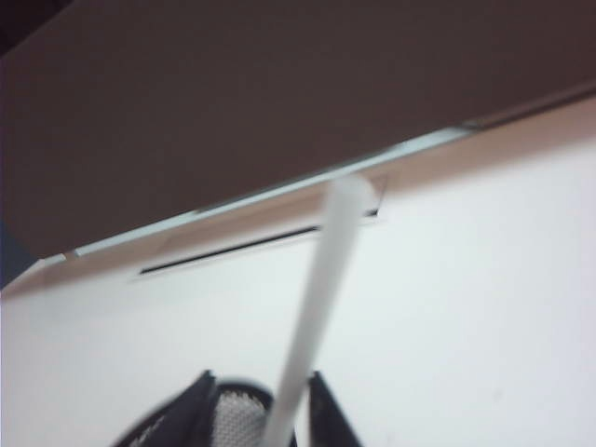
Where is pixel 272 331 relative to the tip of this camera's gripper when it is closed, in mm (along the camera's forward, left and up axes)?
(262, 17, -56)

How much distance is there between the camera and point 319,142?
57.4cm

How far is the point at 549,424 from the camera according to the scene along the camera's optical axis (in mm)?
199

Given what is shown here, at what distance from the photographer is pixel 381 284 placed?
347mm

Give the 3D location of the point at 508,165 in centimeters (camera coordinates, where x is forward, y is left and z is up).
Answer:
(41.7, -20.2, 5.6)

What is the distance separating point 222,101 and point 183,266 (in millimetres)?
229

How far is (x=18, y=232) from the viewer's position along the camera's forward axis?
0.868 m

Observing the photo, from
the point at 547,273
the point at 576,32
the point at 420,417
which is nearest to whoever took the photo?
the point at 420,417

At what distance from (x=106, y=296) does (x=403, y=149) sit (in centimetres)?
46.3

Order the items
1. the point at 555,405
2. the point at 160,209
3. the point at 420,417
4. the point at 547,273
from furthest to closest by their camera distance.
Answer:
the point at 160,209 → the point at 547,273 → the point at 420,417 → the point at 555,405

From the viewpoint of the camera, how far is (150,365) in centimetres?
39.9

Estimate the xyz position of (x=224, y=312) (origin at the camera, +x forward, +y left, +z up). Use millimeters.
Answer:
(421, 78, -90)

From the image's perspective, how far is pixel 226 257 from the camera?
0.535m

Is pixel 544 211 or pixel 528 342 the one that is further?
pixel 544 211

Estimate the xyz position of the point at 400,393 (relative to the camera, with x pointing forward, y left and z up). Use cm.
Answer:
(25.0, -5.7, -10.1)

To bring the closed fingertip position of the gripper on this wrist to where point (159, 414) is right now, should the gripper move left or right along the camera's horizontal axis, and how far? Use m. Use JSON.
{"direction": "left", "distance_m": 0.050}

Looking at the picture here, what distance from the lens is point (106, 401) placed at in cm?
38.1

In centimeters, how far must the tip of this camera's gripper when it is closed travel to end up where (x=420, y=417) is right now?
16.9

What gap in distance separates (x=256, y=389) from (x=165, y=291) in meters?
0.401

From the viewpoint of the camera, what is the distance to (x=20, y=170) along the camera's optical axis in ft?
2.463

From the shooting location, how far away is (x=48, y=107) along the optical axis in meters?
0.648

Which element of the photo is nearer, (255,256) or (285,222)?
(255,256)

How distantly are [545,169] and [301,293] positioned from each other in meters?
0.246

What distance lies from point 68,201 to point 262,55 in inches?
19.00

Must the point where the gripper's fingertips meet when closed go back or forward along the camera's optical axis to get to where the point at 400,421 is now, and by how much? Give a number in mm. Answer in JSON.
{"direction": "forward", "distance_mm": 140}

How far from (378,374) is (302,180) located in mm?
390

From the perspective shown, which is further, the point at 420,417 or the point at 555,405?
the point at 420,417
